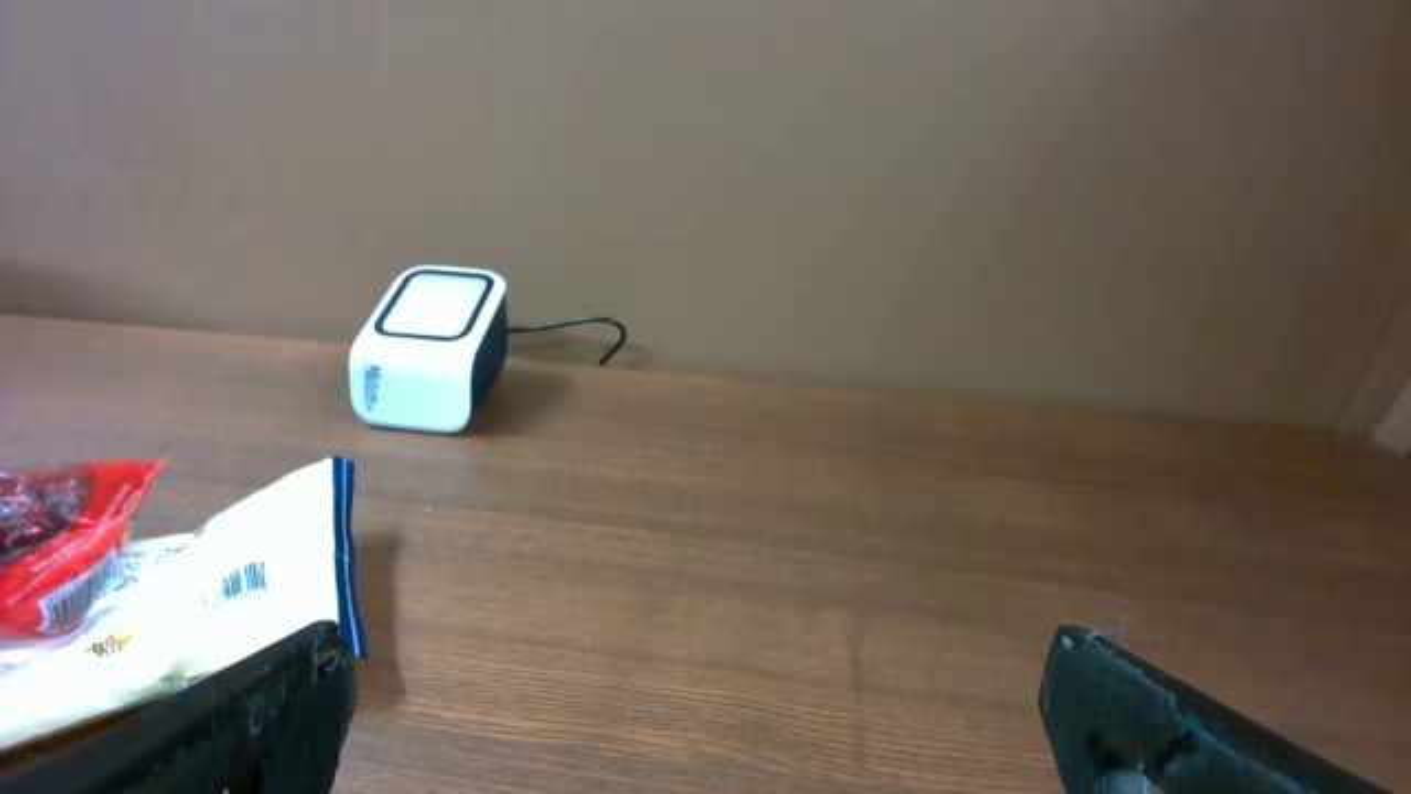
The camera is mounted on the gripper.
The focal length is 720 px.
1. Working right-to-left across the frame, which of the printed barcode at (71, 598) and the white barcode scanner gets handled last, the printed barcode or the white barcode scanner?
the printed barcode
2. If air were blown at the printed barcode from the outside inward toward the photo's middle, which way would the printed barcode be pushed, left or right?
right
3. From the viewpoint of someone looking back toward the camera, is the white barcode scanner on their left or right?
right
4. When painting this scene from back to front, would the white barcode scanner be painted before the printed barcode?
yes
5. Would `dist(the white barcode scanner) < dist(the printed barcode)` evaluate to true, with dist measured from the camera?
no
